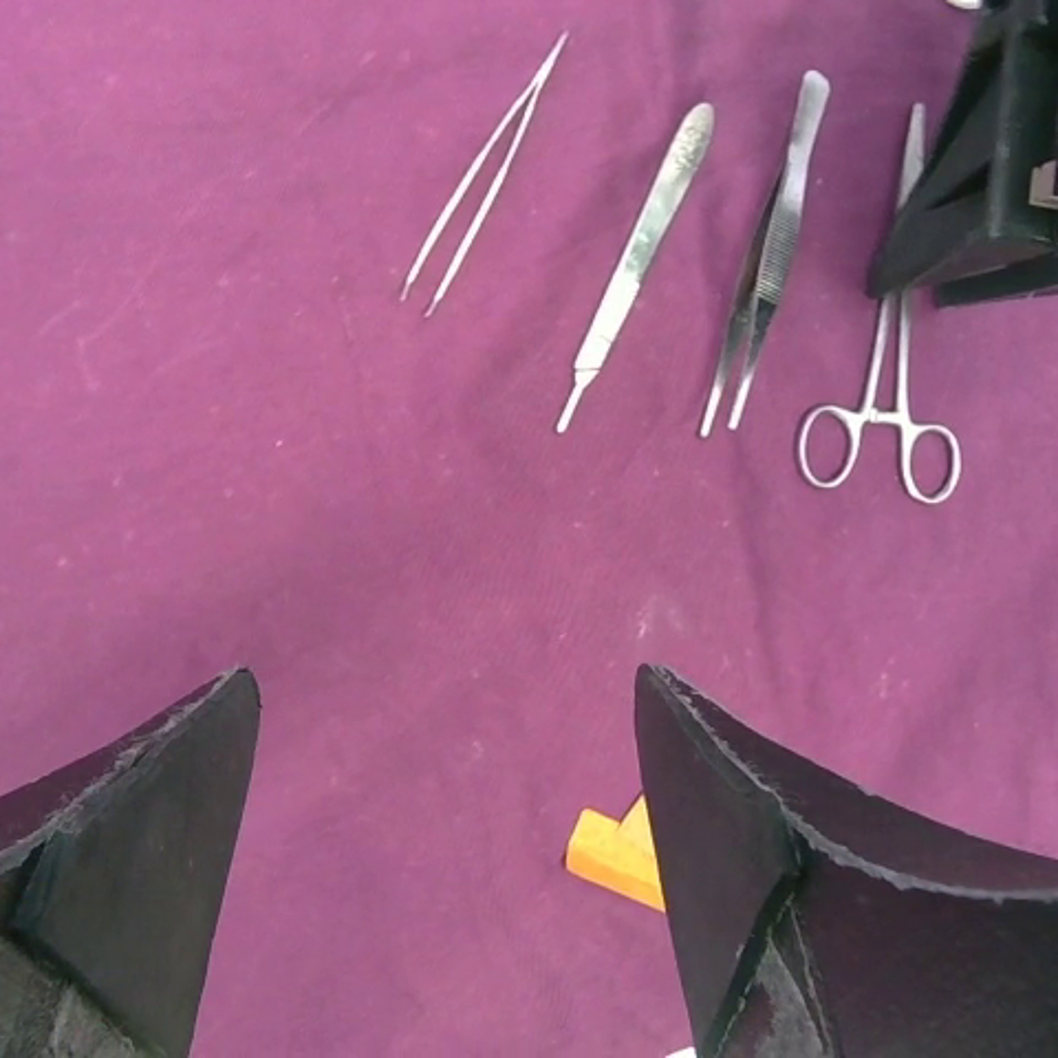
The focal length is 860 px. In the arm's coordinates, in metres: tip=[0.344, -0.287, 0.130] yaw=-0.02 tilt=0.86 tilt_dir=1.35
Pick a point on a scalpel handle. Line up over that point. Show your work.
Scalpel handle: at (640, 267)
Spot straight below the gripper: (376, 616)
Error right in the image: about 0.084 m
Error up in the image: about 0.111 m
Image right, in the arm's axes = (cos(yaw), sin(yaw)) = (cos(-0.02), sin(-0.02)) = (1.000, -0.020)
Image up, in the arm's axes = (-sin(yaw), cos(yaw)) = (0.020, 1.000)
Move = error right * image right + error up * image up = 0.084 * (1.000, -0.020) + 0.111 * (0.020, 1.000) = (0.086, 0.109) m
Goal = tip + move = (0.344, -0.287) + (0.086, 0.109) = (0.430, -0.178) m
Length of the move = sqrt(0.086^2 + 0.109^2) = 0.139 m
Lined up before moving (within 0.02 m)? 0.139 >= 0.02, so no
